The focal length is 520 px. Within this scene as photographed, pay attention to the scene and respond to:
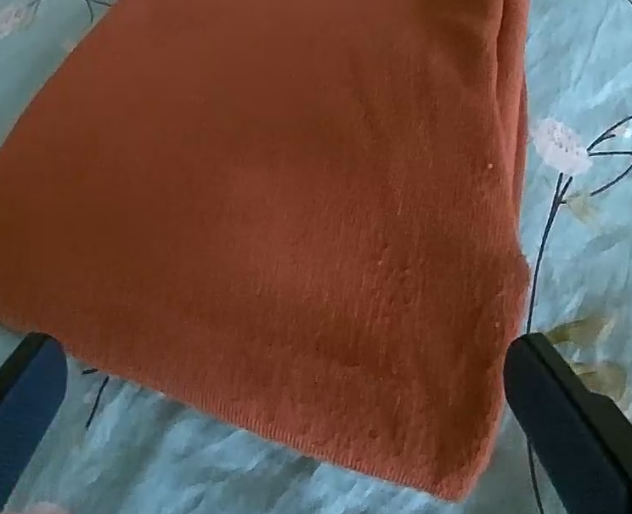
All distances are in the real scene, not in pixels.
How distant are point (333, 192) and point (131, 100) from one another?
10.6cm

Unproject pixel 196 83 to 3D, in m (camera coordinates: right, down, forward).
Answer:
(-0.053, -0.076, 0.218)

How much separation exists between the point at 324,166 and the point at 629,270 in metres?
0.135

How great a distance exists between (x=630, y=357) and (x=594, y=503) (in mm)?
126

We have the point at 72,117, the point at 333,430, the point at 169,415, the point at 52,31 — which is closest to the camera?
the point at 333,430

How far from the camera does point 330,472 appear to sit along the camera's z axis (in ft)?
0.560

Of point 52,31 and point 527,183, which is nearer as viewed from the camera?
point 527,183

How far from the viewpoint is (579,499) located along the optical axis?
0.244ft

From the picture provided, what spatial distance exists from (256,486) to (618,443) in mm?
130

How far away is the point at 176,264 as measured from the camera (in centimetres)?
18.1

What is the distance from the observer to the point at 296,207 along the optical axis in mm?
184

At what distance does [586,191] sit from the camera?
21.4 centimetres

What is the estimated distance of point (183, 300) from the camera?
0.176 m

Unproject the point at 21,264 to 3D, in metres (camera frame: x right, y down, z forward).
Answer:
(-0.120, 0.006, 0.190)

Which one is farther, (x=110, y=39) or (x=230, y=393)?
(x=110, y=39)

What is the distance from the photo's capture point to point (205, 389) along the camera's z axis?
16.6 cm

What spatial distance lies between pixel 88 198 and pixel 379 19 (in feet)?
0.508

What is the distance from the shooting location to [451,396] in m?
0.150

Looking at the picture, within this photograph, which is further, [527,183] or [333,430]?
[527,183]

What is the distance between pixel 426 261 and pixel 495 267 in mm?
23

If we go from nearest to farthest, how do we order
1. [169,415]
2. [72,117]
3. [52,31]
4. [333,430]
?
[333,430]
[169,415]
[72,117]
[52,31]

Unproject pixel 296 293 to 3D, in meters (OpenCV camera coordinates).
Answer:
(-0.007, 0.012, 0.172)

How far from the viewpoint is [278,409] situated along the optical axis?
6.27 inches
